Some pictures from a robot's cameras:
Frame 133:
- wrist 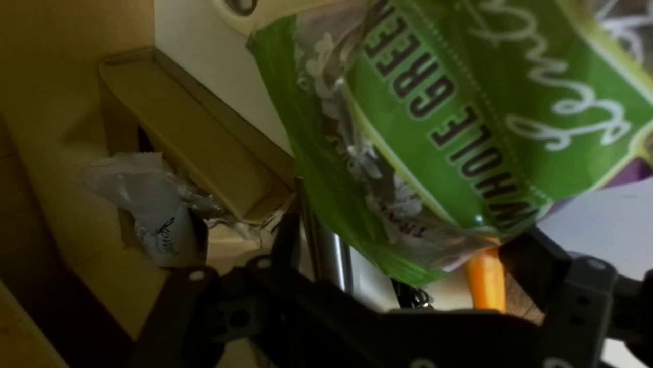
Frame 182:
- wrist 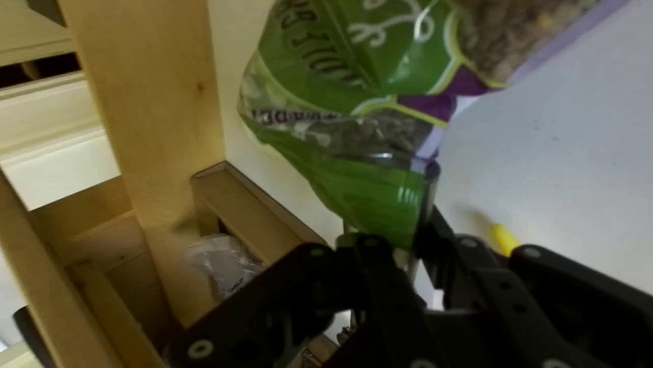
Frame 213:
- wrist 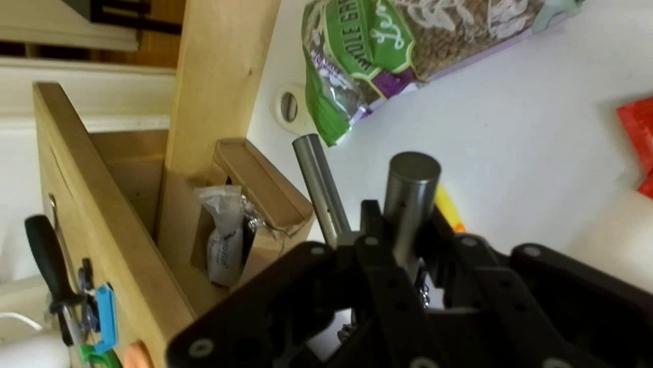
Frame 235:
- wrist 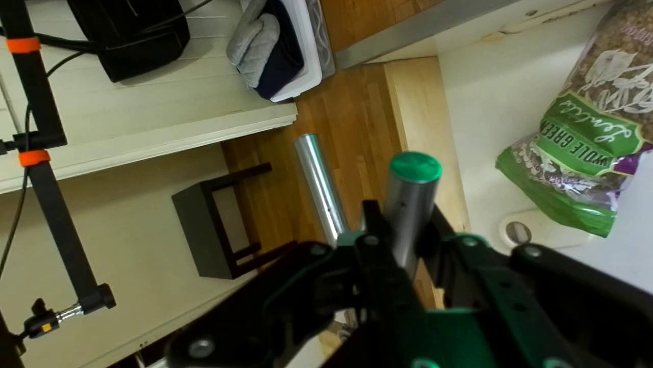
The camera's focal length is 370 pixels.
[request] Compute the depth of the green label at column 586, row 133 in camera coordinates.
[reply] 34.5 centimetres
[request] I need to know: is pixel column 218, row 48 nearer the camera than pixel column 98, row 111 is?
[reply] no
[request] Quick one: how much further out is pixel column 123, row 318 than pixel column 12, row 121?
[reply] 119.0 centimetres
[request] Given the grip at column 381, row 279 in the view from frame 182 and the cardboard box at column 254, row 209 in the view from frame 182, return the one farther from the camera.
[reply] the cardboard box
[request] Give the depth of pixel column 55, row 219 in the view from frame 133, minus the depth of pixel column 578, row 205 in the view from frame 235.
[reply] -7.8 centimetres
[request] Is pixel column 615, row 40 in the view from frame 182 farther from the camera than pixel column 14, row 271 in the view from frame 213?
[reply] no
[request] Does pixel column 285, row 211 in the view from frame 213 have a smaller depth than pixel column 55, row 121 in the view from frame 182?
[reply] yes
